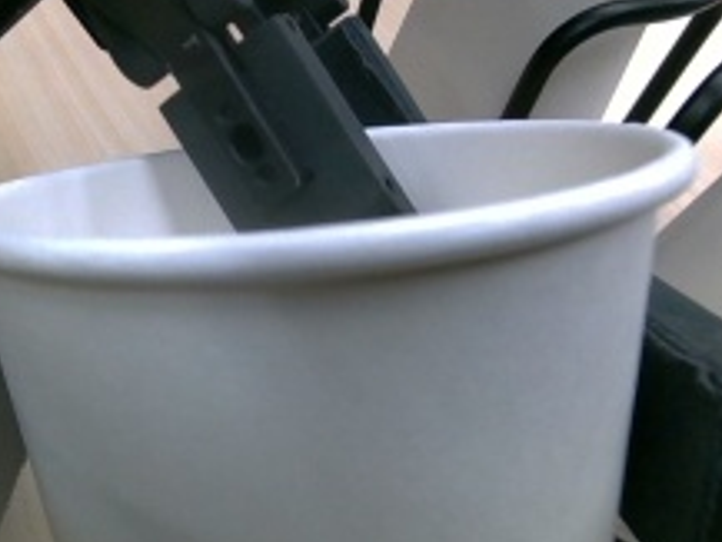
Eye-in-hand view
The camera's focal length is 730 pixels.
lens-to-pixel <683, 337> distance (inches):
3.2
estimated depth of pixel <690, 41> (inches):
8.7
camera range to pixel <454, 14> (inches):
8.0
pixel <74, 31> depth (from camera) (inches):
13.1
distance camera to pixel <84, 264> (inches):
1.9
